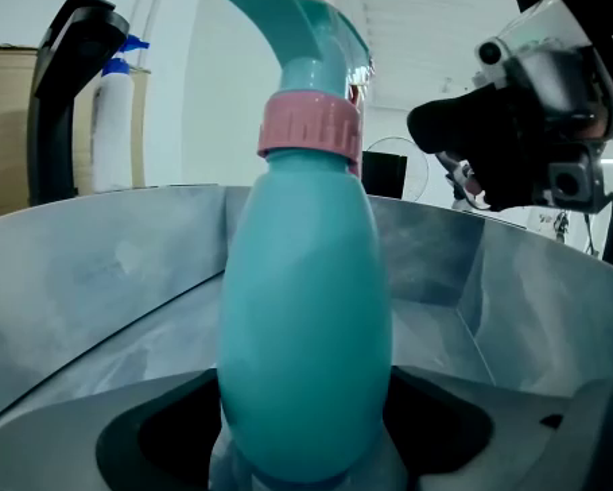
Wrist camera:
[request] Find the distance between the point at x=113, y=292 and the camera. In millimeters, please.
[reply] The camera is 144 millimeters from the point at x=113, y=292.
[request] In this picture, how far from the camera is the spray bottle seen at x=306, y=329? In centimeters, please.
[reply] Roughly 5.0 centimeters.
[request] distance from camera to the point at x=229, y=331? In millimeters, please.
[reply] That's 57 millimeters.
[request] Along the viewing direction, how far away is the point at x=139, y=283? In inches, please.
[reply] 6.8 inches or so.
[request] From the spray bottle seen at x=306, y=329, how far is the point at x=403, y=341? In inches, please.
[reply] Somewhere around 6.8 inches.
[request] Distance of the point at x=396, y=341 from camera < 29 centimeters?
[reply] yes
